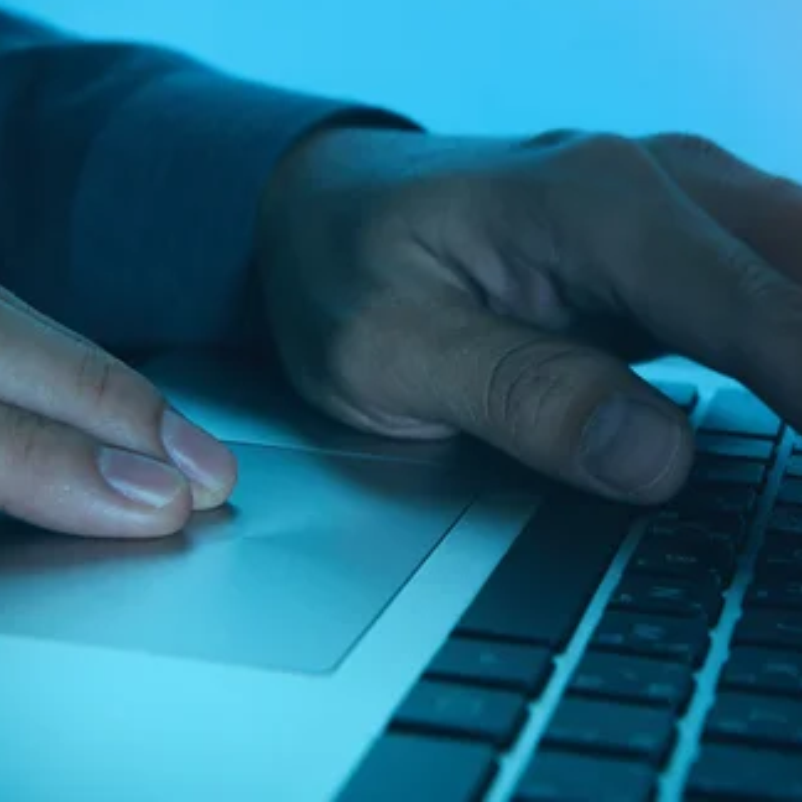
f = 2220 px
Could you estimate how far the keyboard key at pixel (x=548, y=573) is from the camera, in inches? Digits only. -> 13.4
